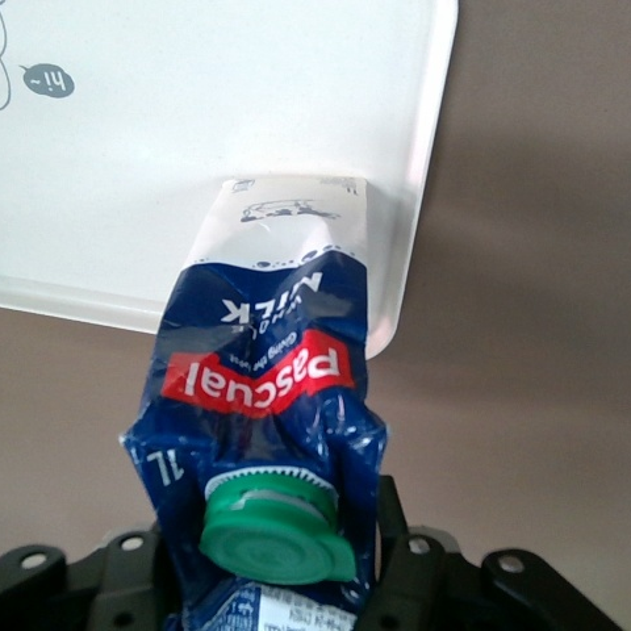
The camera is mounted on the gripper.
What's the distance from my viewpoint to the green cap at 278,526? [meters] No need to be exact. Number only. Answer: 0.10
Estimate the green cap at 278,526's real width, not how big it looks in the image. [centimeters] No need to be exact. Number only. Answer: 3
